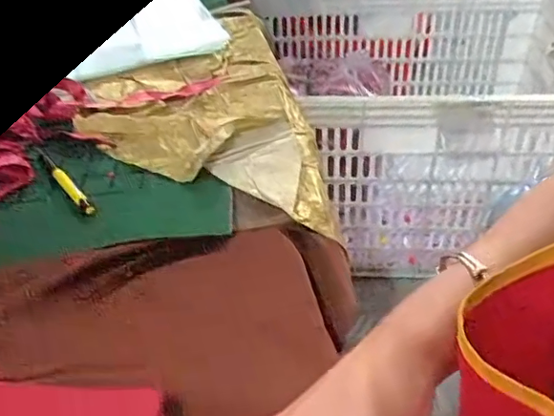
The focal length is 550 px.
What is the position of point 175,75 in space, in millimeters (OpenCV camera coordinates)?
(-122, -159, 654)

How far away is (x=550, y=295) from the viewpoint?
0.21 metres

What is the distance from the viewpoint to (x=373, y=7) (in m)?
1.23

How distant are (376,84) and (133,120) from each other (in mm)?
828

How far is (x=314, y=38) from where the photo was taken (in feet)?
4.06

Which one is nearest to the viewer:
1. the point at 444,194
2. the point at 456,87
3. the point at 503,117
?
the point at 503,117

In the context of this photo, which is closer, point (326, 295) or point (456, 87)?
point (326, 295)

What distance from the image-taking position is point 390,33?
126.5 cm

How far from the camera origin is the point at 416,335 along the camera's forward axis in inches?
9.35

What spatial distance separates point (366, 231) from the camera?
3.453 ft

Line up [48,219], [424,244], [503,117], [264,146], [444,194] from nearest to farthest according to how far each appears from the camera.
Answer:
[48,219]
[264,146]
[503,117]
[444,194]
[424,244]

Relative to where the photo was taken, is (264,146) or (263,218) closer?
(263,218)

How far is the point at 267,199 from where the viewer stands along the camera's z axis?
1.615 feet

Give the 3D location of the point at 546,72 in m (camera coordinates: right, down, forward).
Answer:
(0.666, -0.333, 1.346)

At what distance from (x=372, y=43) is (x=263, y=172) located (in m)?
0.86

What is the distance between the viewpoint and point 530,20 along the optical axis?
1222 millimetres

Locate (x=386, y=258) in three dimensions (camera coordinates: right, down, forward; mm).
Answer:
(221, 101, 1103)

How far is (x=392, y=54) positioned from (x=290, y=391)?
950 millimetres

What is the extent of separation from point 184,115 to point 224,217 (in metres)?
0.14

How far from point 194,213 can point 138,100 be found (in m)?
0.21

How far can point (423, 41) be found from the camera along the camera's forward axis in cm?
129.5

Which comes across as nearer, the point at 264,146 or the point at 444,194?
the point at 264,146

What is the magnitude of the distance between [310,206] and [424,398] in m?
0.28
